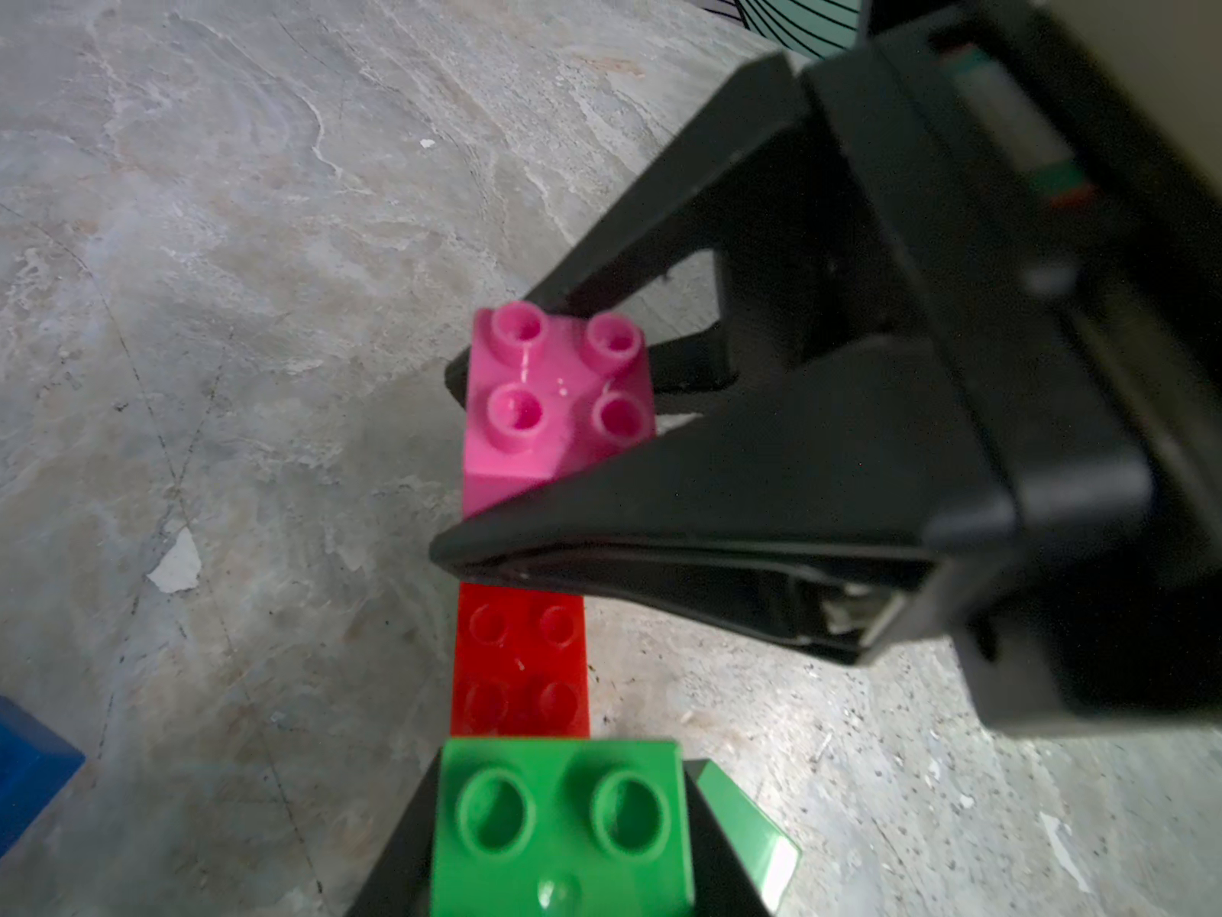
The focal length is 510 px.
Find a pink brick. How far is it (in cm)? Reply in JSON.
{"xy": [554, 396], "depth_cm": 8.4}
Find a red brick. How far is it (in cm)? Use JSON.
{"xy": [520, 667], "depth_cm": 10.5}
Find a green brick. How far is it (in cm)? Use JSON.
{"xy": [559, 817], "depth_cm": 6.3}
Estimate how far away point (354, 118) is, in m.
0.297
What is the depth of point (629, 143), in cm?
33.2
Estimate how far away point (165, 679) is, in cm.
15.7
